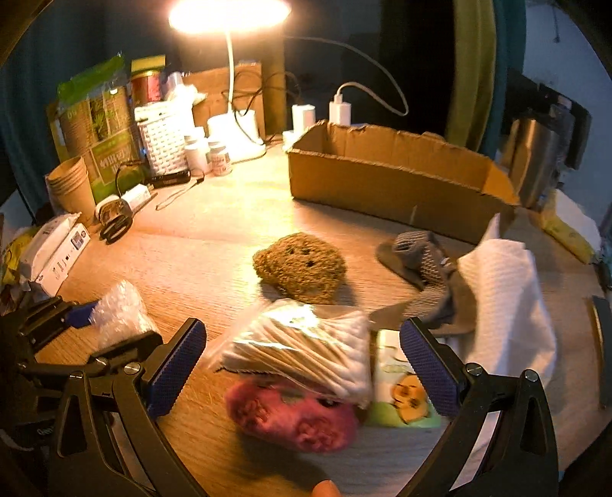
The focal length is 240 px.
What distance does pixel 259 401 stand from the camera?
0.350 feet

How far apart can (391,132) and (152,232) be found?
345 mm

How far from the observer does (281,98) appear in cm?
47.9

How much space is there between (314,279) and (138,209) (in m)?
0.302

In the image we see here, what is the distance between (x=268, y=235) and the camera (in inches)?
9.61

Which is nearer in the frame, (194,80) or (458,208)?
(458,208)

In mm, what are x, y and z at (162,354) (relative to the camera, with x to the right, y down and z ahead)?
(-55, 41, 74)

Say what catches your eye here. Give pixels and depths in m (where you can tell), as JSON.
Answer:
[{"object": "glowing lamp", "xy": [230, 15]}, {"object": "grey sock", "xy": [421, 263], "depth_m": 0.179}, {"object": "white cloth", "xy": [508, 306]}, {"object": "cardboard box", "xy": [390, 179], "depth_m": 0.208}, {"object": "pink fuzzy ball", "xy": [290, 416], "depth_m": 0.098}, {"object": "printed card", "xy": [402, 398], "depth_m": 0.104}]

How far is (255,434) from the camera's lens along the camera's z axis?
100mm

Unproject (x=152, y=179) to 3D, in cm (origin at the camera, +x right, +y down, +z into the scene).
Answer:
(-25.4, -12.1, 33.0)

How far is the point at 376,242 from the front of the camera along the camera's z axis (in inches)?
9.04

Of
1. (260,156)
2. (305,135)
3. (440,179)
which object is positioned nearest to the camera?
(440,179)

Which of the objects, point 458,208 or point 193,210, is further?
point 193,210

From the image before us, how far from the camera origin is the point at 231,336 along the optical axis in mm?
165

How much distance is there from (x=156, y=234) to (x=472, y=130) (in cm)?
107.0

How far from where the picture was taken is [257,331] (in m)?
0.122

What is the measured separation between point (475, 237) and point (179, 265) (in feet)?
1.041

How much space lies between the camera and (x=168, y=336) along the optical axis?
6.38 inches
